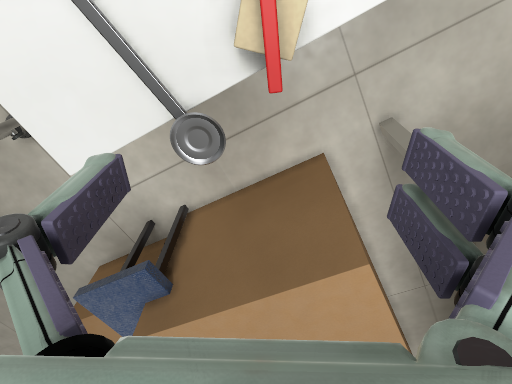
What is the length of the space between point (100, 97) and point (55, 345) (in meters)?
0.309

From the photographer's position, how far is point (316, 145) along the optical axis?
3.770 ft

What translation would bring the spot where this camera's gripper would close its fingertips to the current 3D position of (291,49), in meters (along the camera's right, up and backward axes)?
(0.026, 0.108, -0.109)

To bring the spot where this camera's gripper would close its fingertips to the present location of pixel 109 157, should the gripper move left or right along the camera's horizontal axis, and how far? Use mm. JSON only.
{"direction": "left", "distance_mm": 63}

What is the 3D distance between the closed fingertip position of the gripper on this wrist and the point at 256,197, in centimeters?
101.2

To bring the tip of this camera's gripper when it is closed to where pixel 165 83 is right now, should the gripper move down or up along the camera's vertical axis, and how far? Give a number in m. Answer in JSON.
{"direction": "up", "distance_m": 0.101}

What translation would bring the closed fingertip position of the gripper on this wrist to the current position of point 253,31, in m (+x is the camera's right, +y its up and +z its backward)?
(-0.005, 0.120, -0.102)

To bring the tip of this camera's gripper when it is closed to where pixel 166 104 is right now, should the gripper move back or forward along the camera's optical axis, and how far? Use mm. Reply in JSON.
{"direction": "forward", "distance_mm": 169}

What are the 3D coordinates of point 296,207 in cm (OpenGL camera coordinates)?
(13.3, -5.1, -96.2)

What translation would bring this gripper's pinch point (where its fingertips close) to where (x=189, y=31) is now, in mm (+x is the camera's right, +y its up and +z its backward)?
(-64, 140, -139)

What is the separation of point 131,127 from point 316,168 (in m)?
0.855

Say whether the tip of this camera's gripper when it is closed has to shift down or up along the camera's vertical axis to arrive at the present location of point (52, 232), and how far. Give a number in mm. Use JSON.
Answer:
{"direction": "down", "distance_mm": 20}

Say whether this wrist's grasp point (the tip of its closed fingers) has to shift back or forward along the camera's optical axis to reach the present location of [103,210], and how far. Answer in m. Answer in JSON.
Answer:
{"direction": "back", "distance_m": 0.018}

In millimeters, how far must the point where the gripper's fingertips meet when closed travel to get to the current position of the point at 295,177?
999

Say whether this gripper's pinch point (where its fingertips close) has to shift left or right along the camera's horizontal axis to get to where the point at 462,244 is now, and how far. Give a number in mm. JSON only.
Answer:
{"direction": "right", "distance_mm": 66}

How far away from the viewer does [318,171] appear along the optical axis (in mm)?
1071

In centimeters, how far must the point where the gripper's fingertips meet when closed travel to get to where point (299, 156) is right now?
106.8

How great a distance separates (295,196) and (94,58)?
802 millimetres

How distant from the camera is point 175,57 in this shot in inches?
11.07

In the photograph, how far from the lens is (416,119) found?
108.5cm
